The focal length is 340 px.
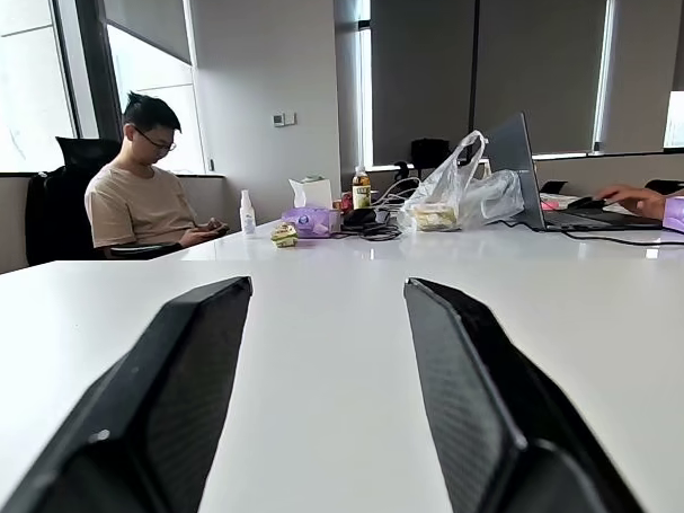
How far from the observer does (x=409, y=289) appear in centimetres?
9.7

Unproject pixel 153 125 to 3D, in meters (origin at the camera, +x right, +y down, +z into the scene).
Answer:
(-0.700, -0.485, 1.285)

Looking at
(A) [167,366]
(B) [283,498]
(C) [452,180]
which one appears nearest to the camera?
(A) [167,366]

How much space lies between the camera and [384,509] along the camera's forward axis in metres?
0.124

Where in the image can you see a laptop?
[517, 159]

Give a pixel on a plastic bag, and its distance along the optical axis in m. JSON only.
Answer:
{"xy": [460, 191], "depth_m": 0.800}

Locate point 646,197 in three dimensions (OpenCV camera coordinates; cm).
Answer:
(66.8, -12.8, 76.4)

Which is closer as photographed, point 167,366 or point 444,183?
point 167,366

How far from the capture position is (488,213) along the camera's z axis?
81.2 centimetres

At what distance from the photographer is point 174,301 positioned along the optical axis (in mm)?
74

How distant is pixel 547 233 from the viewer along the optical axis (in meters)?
0.692

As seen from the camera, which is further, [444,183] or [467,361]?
[444,183]

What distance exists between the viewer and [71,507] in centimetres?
4.4

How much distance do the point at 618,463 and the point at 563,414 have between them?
134mm

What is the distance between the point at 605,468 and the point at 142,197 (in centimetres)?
157.9

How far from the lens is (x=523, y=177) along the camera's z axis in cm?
75.4

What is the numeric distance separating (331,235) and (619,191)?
0.723m

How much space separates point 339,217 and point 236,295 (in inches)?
30.68

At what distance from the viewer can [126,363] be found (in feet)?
0.194
